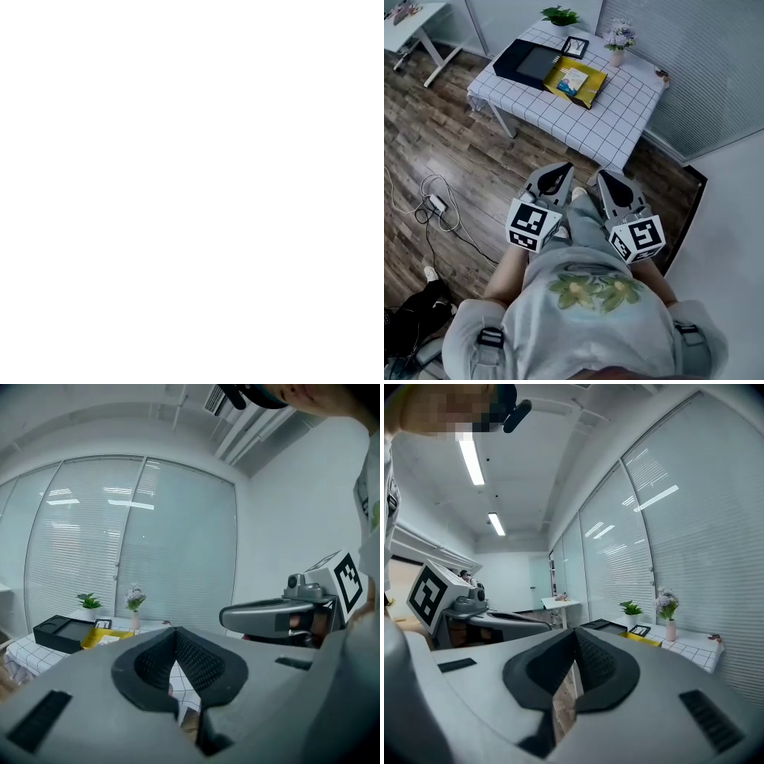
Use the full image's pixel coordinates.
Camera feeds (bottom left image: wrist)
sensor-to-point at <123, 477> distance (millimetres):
768
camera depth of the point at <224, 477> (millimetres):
1117
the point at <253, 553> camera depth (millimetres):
1213
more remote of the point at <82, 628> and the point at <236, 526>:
point at <236, 526>
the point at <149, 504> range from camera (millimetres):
861
